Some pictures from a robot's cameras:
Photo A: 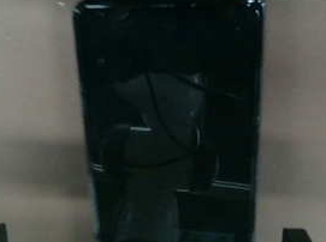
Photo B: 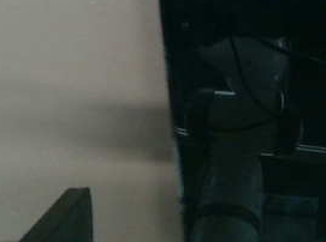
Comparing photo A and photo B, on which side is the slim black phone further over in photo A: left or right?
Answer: Left.
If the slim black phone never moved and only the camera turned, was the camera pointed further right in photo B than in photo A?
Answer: No.
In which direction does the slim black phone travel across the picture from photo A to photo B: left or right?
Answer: Right.
